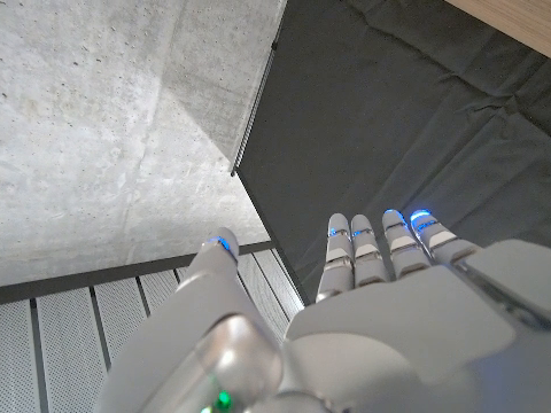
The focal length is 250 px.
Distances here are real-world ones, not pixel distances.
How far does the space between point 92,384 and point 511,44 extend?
1659 millimetres

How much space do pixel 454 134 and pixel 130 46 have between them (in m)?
0.932

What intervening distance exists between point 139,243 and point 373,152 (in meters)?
1.276

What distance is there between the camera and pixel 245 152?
1243 millimetres

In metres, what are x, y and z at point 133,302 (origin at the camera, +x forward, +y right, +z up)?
(1.385, -0.726, -0.461)

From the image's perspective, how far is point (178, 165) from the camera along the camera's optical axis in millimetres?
1219

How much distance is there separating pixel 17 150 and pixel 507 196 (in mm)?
1329

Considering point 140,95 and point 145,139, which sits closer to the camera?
point 140,95

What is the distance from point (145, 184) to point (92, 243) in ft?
1.247

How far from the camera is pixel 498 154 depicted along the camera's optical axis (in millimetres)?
471

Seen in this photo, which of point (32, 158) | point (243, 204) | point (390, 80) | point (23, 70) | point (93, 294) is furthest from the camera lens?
point (243, 204)

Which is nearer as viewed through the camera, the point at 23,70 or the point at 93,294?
the point at 23,70

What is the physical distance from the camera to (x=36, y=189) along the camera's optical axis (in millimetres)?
993

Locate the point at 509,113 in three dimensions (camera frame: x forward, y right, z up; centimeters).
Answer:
(45.4, 45.2, 16.6)

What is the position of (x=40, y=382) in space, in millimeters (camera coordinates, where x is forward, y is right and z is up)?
(1044, -888, -623)

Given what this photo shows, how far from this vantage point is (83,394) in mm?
1069

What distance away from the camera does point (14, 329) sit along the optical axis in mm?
1121

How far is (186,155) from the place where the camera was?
120.0 cm

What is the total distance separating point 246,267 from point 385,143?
1429 mm

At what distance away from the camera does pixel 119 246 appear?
137.1cm

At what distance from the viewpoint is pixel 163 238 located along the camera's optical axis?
4.910ft

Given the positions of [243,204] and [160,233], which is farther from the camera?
[243,204]

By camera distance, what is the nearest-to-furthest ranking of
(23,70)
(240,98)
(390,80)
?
(390,80), (23,70), (240,98)
